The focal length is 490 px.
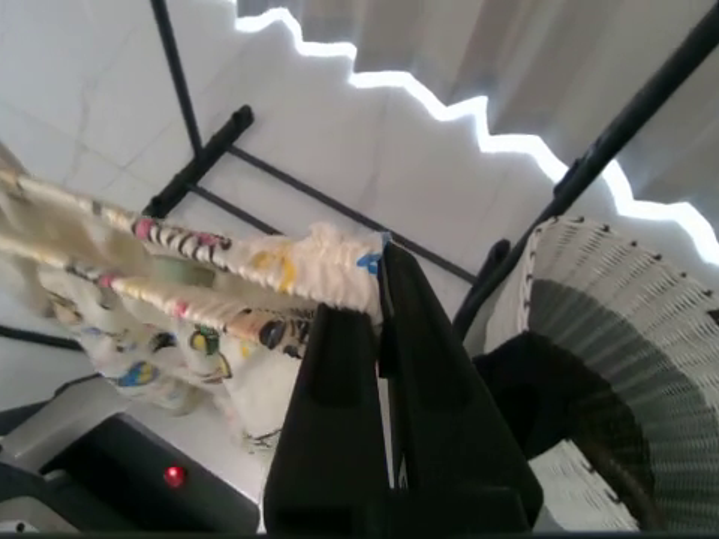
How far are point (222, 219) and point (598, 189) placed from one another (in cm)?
95.6

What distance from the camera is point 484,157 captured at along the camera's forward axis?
4.207 feet

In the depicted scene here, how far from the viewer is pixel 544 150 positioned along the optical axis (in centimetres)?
132.1

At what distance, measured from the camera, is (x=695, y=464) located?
0.763m

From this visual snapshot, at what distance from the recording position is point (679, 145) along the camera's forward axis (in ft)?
3.535

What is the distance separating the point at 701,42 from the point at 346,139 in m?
0.874

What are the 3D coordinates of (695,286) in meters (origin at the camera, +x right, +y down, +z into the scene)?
(0.442, 0.023, 0.664)

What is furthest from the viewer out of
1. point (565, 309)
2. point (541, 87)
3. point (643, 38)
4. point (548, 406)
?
point (541, 87)

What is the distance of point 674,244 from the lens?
1.248 meters

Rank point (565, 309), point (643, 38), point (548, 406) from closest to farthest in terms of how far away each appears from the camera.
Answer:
point (548, 406) < point (565, 309) < point (643, 38)

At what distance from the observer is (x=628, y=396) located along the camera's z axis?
0.868 m

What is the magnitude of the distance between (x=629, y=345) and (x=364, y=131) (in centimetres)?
79.6

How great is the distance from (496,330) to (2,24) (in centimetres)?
151.7

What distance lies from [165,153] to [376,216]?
542mm

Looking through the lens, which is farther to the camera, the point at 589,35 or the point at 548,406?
the point at 589,35

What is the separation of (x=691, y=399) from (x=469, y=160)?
2.410ft

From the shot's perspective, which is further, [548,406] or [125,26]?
[125,26]

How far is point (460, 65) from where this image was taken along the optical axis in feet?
4.075

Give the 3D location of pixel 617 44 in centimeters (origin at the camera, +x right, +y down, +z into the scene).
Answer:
(56.2, -49.3, 108.8)

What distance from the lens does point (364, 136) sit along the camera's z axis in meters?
1.264

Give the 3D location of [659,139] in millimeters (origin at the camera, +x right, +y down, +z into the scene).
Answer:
(655, -284, 1097)

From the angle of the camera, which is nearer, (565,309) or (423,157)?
(565,309)

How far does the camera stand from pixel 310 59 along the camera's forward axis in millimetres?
1348
